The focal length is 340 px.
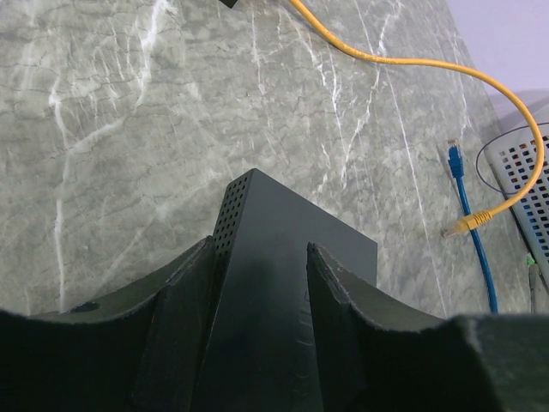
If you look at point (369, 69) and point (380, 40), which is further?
point (380, 40)

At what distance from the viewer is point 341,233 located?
0.617 feet

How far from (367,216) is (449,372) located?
0.227m

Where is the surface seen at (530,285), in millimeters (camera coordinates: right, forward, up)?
(349, 450, -105)

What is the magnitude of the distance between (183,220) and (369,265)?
0.110 metres

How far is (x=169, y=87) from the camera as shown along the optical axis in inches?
7.03

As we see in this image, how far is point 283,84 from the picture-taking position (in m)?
0.240

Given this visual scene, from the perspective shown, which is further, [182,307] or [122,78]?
[122,78]

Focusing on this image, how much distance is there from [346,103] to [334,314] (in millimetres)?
238

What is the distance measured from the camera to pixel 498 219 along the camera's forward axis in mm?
450

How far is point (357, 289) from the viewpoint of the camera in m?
0.091

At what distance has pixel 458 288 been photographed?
317 millimetres

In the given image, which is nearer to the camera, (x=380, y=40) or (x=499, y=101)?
(x=380, y=40)

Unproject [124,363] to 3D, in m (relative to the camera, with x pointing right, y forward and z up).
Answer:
(-0.028, 0.063, -0.029)

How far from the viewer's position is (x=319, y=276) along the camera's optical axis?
0.362ft

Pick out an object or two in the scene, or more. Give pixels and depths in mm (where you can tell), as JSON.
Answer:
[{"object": "blue cable", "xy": [482, 257]}, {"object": "yellow plug", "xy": [470, 221], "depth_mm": 313}]

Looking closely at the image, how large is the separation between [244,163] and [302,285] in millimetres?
78

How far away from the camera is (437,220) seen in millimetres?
330
